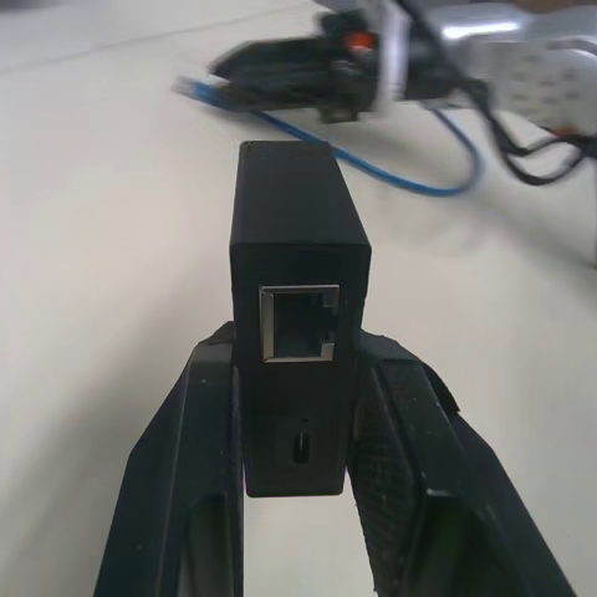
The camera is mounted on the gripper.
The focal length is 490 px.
Tell me how wide the box is. Answer: Approximately 1.9 cm.
Give me the depth of the box. Answer: Depth: 7.4 cm.
How big is the box along its longest side? Answer: Looks like 7.3 cm.
